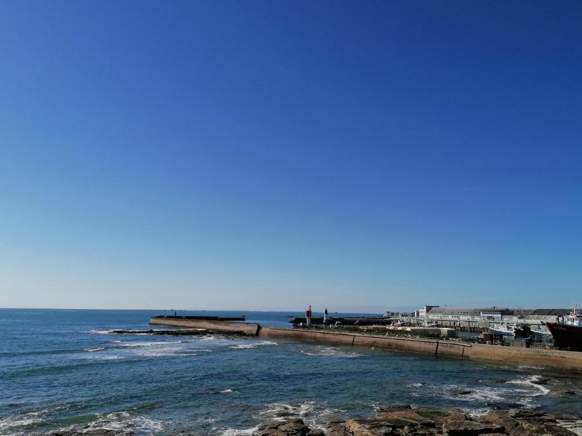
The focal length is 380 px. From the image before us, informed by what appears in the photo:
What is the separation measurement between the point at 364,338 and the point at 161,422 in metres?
43.2

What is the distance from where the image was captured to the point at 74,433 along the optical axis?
1723 cm

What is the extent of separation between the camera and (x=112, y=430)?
18073 mm

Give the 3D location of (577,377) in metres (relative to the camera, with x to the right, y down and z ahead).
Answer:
(24.25, 13.64, 31.02)

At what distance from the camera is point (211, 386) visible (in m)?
28.1

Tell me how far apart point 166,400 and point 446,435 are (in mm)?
16744

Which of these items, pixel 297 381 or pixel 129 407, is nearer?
pixel 129 407

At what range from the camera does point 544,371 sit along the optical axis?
113 feet

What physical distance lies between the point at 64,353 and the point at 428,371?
42.5 m

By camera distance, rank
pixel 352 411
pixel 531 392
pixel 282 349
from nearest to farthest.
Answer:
pixel 352 411 → pixel 531 392 → pixel 282 349

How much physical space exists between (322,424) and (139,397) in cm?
1288

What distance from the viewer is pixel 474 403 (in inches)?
889

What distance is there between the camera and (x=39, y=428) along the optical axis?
18.6 m

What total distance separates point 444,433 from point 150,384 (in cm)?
2191

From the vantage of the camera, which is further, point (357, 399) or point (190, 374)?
point (190, 374)

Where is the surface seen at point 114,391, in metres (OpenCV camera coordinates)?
(-12.06, 12.03, 26.39)

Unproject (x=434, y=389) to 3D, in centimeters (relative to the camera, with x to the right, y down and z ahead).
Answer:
(1035, 1251, 2682)

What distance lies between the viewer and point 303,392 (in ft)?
86.0

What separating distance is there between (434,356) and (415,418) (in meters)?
31.0

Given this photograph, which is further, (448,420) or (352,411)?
(352,411)

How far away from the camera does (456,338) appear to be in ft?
183

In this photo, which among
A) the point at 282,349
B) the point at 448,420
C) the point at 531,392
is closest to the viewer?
the point at 448,420

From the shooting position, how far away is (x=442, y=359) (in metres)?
43.5
